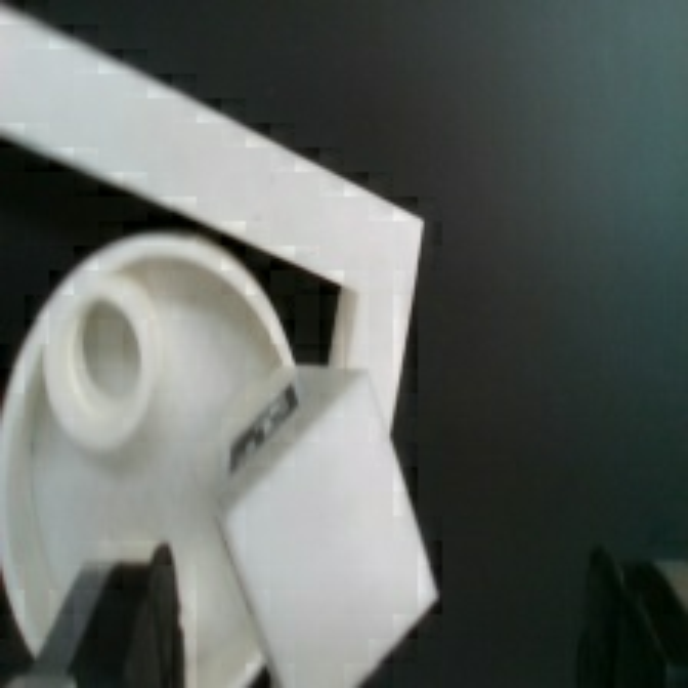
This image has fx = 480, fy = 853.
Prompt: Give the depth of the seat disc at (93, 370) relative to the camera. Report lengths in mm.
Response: Somewhere near 179 mm.

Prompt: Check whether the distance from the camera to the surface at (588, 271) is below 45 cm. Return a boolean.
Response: true

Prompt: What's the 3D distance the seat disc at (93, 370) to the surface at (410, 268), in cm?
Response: Looks like 11.8 cm.

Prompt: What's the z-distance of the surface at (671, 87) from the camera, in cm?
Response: Depth: 22.8 cm.

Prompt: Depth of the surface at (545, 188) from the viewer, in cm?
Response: Roughly 21.8 cm.

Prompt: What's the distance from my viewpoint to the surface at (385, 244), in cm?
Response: That's 17.4 cm.

